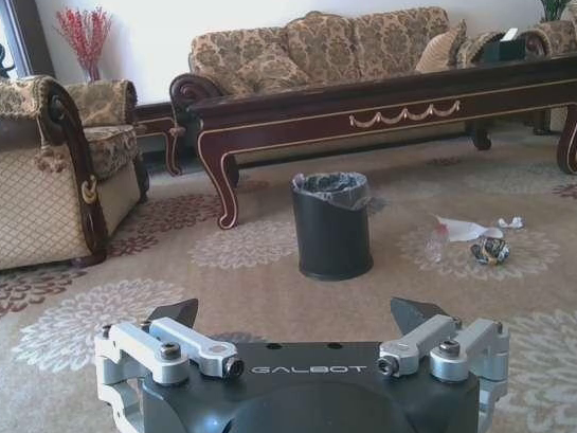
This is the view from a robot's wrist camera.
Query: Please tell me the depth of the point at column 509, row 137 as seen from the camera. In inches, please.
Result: Maybe 109.9 in.
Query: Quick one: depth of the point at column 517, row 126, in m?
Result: Close to 3.134 m.
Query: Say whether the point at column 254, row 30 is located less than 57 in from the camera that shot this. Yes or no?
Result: No.
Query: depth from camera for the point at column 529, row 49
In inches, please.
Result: Looks like 102.7 in.
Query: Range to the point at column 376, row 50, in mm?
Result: 3265 mm from the camera.
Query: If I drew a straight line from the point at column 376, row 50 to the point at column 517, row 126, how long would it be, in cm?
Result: Straight line: 119.8 cm.
